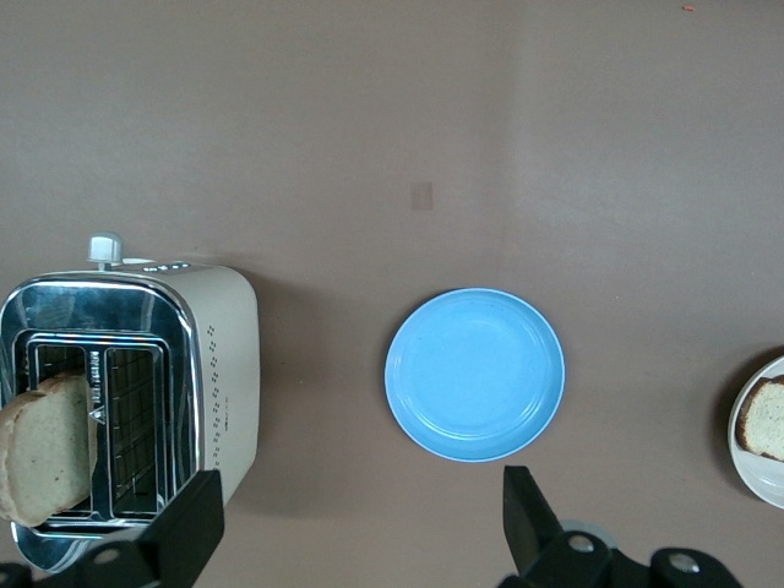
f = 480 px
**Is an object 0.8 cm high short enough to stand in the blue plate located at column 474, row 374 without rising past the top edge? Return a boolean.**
true

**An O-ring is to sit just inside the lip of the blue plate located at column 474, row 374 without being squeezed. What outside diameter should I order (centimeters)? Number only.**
18.6

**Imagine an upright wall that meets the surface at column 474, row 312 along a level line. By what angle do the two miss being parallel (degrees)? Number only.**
77

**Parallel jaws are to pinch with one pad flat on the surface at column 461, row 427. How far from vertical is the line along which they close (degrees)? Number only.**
7

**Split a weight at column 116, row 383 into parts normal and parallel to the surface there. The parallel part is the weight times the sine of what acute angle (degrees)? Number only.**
77

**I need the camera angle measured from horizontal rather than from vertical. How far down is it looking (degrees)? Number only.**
83

